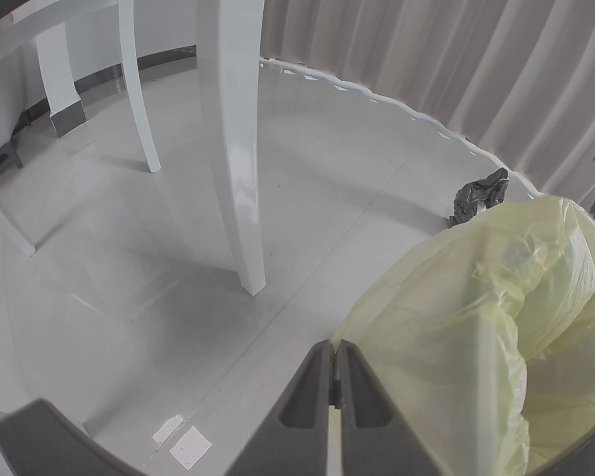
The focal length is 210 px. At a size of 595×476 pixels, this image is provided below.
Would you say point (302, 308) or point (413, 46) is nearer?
point (302, 308)

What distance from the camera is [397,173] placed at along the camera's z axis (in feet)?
1.74

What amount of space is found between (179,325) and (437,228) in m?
0.53

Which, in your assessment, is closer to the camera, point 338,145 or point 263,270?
point 263,270

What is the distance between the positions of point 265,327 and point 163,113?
0.79 meters

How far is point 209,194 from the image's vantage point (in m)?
0.41

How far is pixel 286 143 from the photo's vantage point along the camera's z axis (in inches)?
21.64

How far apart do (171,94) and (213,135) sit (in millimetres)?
979

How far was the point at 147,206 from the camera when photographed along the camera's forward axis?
0.38 metres

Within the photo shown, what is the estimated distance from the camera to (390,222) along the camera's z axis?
1.356 feet

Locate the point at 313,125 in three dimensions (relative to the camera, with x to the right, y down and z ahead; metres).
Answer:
(0.044, -0.364, 0.640)

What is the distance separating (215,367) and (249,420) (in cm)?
7.7

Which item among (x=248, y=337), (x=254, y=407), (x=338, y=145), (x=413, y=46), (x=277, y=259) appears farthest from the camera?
(x=413, y=46)

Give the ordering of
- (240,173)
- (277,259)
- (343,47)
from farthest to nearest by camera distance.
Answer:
(343,47) → (277,259) → (240,173)

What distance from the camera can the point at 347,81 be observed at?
102.2 centimetres

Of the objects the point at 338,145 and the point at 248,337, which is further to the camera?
the point at 338,145

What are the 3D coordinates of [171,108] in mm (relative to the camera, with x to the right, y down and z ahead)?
(-476, -467, 653)

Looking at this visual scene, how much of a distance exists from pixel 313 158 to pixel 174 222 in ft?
1.16

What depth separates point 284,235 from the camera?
36.8cm

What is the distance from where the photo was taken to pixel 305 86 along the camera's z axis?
93.3cm

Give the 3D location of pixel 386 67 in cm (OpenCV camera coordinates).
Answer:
(42.3, -86.9, 82.6)

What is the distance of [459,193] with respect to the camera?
372 mm

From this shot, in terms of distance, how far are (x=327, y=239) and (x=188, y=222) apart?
25.0 centimetres
